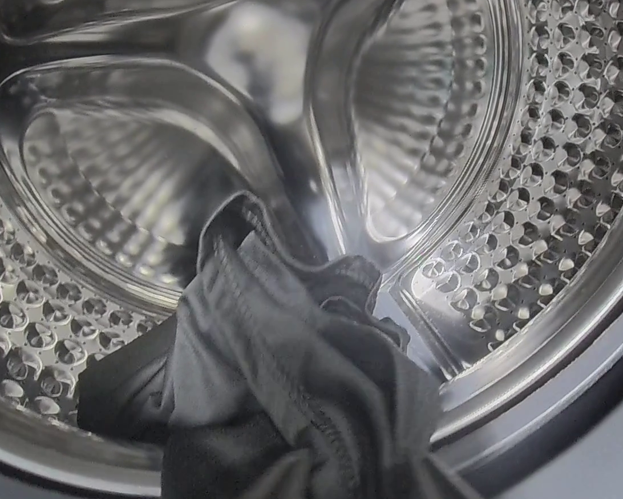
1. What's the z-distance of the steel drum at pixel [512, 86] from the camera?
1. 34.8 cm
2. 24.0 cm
2.
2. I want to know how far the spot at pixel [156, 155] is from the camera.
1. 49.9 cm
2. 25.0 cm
2.
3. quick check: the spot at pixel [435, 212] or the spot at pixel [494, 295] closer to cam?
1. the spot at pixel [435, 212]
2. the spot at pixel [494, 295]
2.
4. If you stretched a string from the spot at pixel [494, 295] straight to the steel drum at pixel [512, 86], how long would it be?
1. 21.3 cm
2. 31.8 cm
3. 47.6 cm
1.
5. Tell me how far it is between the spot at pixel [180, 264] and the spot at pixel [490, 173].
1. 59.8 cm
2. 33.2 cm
2.
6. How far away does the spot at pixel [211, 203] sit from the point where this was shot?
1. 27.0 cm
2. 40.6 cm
1.
